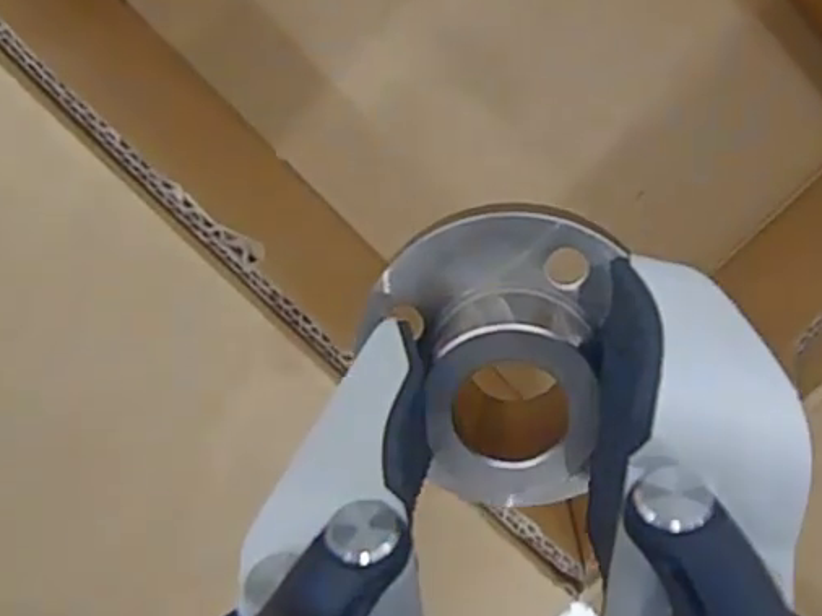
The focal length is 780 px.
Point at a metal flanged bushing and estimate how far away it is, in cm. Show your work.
Pixel: (501, 294)
Edge pixels: (461, 494), (505, 210)
Apparent span = sqrt((505 - 461)^2 + (494 - 210)^2) = 287 px
Physical span: about 4.9 cm
Depth = focal length * physical span / apparent span = 780 * 4.9 / 287 = 13.3 cm
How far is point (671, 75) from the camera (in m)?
0.36
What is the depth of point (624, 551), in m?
0.09
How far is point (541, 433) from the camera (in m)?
0.13
